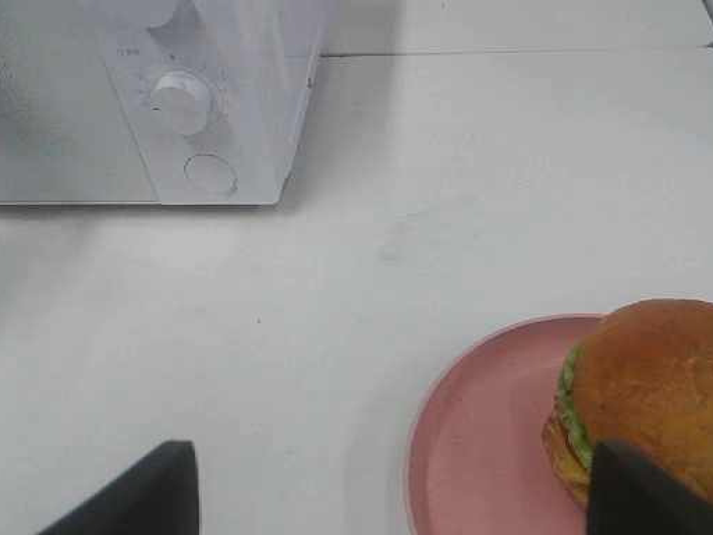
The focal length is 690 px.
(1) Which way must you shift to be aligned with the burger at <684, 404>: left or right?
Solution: To grasp the burger at <684, 404>, the jaws have to slide right.
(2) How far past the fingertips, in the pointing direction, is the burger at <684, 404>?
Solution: Ignoring sideways offset, the burger at <684, 404> is ahead of the fingertips along the approach axis by 15.4 centimetres.
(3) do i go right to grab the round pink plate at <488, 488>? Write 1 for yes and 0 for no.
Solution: 1
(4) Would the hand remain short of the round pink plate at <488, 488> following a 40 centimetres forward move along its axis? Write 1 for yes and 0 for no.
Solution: 0
